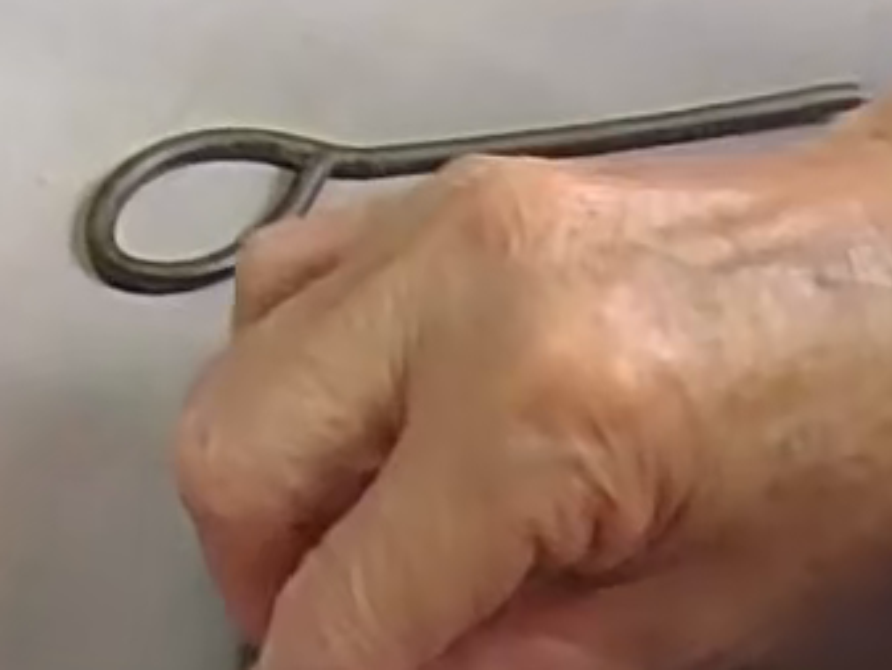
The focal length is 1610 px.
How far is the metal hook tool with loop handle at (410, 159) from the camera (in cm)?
36.0
